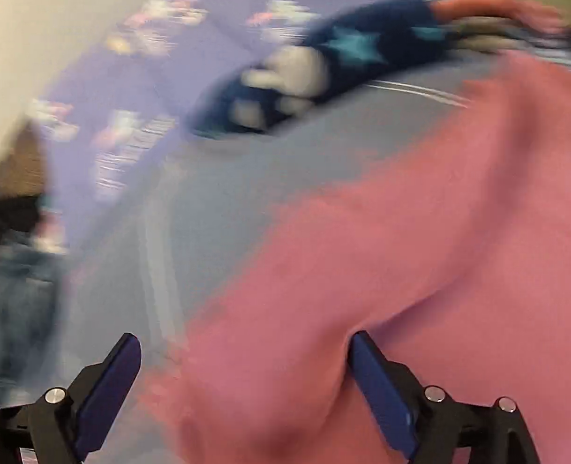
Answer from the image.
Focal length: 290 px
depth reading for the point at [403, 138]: 8.8 inches
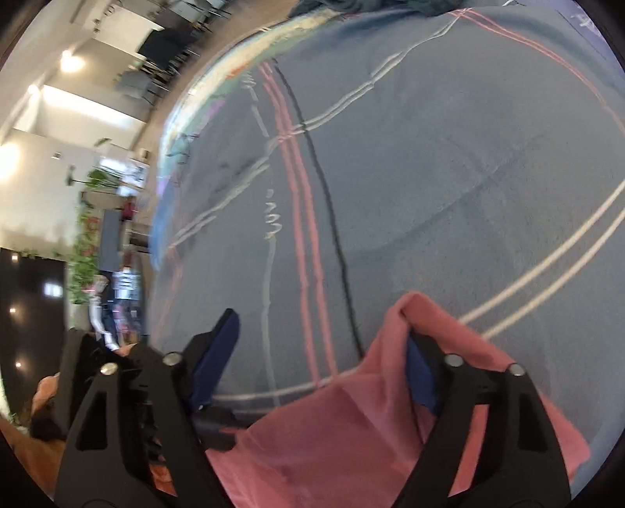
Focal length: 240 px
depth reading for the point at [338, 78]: 9.9 inches
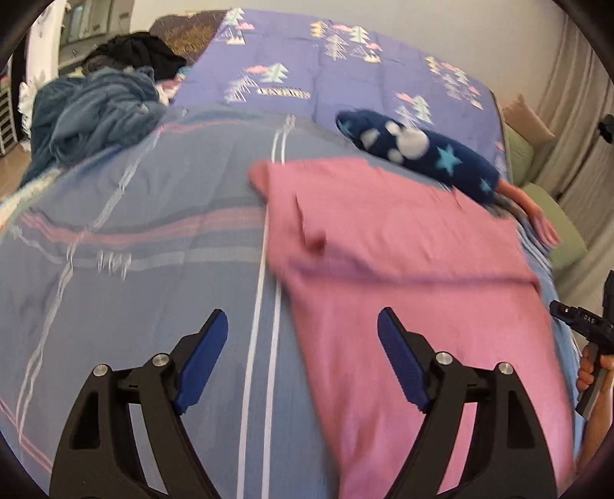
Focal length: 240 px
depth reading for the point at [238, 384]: 4.7 inches
